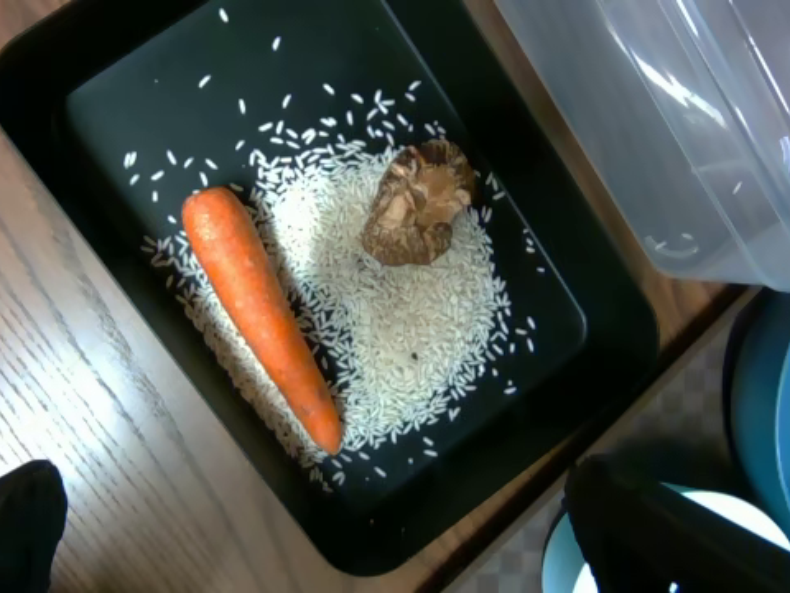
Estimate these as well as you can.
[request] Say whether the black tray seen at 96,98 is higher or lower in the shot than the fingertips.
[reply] Higher.
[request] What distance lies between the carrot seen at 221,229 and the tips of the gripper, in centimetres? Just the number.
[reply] 15.0
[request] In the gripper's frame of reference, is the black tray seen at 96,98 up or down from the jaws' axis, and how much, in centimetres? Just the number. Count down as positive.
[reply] -4.7
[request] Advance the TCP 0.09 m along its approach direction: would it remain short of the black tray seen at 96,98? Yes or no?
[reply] Yes.
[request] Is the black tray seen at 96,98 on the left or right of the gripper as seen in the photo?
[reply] left
